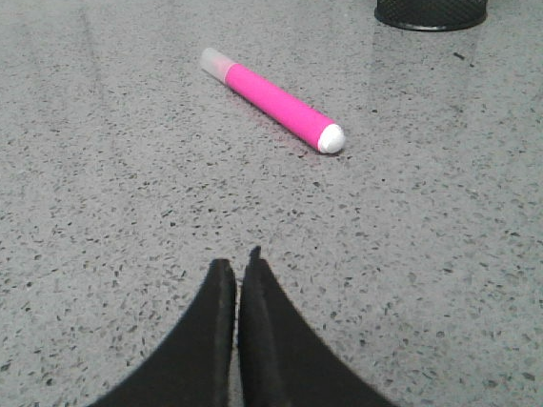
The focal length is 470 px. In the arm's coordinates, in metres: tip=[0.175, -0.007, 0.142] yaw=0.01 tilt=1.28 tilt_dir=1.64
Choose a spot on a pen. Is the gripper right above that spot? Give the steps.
Pen: at (271, 103)
Where the gripper would land: (255, 379)
Error right in the picture ≈ 0.013 m
Error up in the picture ≈ 0.150 m
Picture right, in the arm's axes = (cos(yaw), sin(yaw)) = (cos(0.01), sin(0.01)) = (1.000, 0.010)
Picture up, in the arm's axes = (-sin(yaw), cos(yaw)) = (-0.010, 1.000)
Move = error right × picture right + error up × picture up = 0.013 × (1.000, 0.010) + 0.150 × (-0.010, 1.000) = (0.011, 0.150) m
Target = tip + move = (0.175, -0.007) + (0.011, 0.150) = (0.186, 0.143) m
Length of the move = √(0.011² + 0.150²) = 0.150 m
Lined up (within 0.02 m)? 0.150 ≥ 0.02, so no
